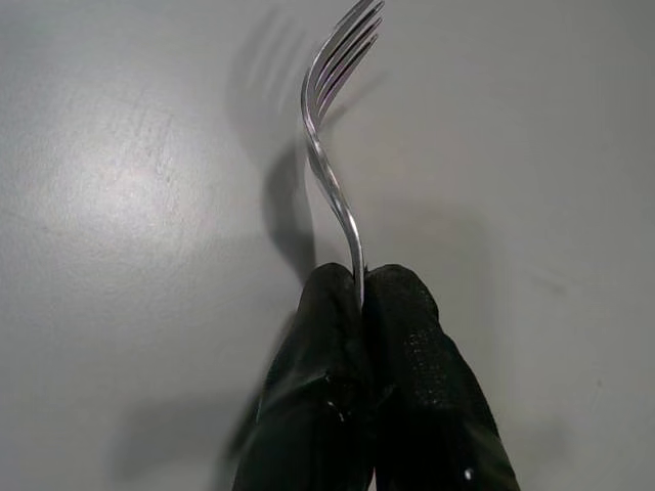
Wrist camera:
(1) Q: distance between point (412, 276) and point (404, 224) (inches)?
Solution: About 1.5 in, straight-line.
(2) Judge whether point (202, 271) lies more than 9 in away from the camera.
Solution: no
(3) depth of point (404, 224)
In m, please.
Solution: Looks like 0.126 m.
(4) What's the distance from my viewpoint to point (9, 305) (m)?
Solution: It's about 0.088 m away.
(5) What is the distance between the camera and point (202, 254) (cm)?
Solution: Approximately 10.4 cm.
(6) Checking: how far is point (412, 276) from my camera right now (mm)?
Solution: 90 mm or so.
